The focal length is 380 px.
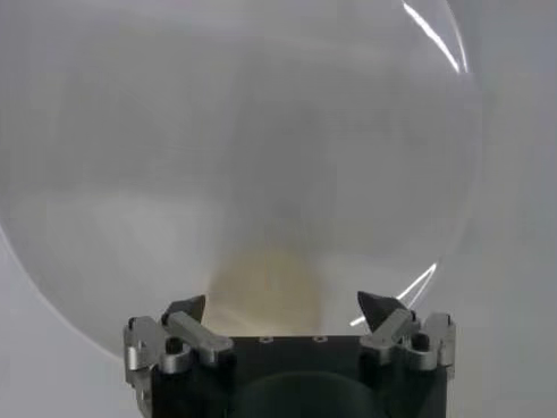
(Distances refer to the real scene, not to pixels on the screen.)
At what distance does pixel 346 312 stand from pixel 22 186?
0.233 meters

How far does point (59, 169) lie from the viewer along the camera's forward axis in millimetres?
222

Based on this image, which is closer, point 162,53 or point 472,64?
point 162,53

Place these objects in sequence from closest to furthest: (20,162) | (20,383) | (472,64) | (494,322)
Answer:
(20,162), (20,383), (472,64), (494,322)

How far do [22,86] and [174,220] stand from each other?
115 mm

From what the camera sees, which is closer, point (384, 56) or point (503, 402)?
point (384, 56)

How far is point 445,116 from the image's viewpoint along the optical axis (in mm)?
274

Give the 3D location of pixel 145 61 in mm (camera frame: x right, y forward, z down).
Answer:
(-83, 231, -91)

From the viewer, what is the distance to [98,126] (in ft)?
0.746

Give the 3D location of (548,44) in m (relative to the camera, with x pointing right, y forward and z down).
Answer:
(0.213, 0.301, -0.129)

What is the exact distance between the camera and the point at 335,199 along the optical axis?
271 millimetres

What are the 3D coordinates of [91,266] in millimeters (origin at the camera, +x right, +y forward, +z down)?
(-121, 236, 37)

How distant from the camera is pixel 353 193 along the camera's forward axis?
0.274m

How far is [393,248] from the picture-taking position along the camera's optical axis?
28.7 centimetres

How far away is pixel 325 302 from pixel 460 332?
131mm

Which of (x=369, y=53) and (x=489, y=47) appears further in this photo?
(x=489, y=47)

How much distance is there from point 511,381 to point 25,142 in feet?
1.396

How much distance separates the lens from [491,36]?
290 mm

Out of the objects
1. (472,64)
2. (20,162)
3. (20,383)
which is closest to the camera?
(20,162)

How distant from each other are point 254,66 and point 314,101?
1.85 inches

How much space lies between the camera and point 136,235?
0.798 ft

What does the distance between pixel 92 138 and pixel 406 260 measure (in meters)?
0.239

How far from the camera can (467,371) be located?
1.069ft
